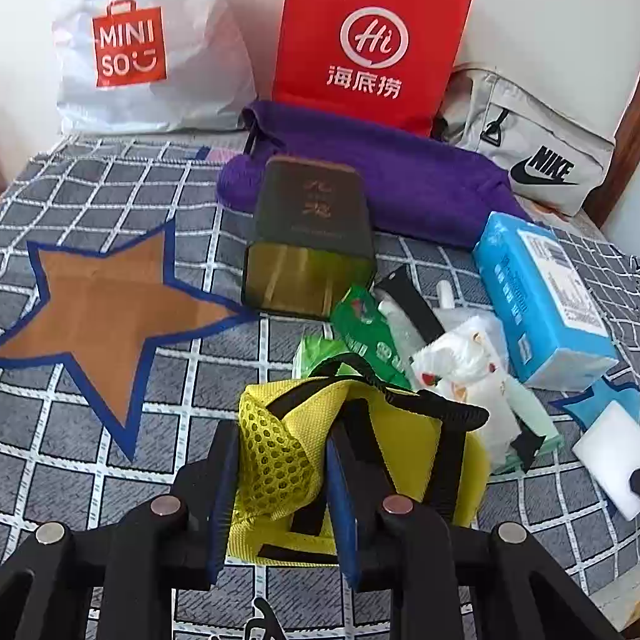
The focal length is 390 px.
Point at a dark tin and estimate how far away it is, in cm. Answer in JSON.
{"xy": [311, 239], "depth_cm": 22.0}
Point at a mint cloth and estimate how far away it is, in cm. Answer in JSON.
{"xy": [532, 413], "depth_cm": 22.4}
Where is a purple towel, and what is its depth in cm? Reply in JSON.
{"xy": [386, 170], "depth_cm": 42.1}
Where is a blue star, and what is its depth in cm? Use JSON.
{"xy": [598, 401], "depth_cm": 25.3}
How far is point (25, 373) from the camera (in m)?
0.20
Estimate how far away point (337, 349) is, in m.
0.22
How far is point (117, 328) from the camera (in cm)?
23.3
